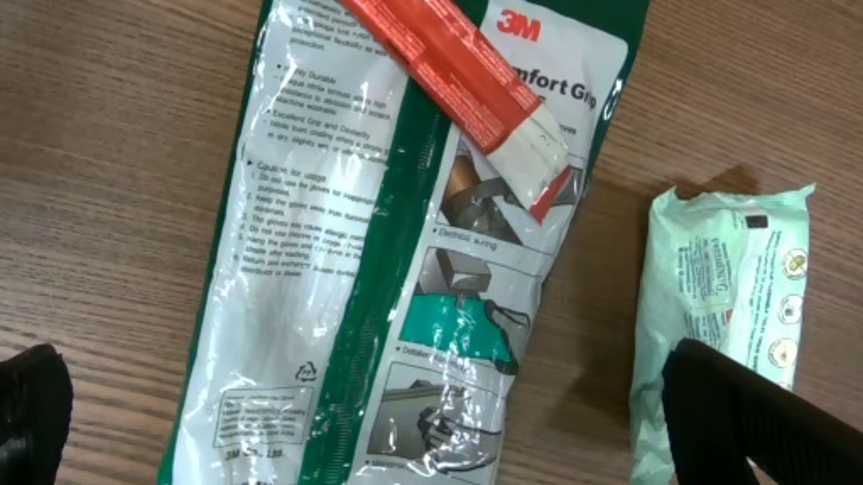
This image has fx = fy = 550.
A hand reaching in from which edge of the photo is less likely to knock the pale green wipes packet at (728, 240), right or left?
Left.
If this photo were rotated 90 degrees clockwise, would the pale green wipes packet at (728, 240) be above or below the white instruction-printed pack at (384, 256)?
Below.
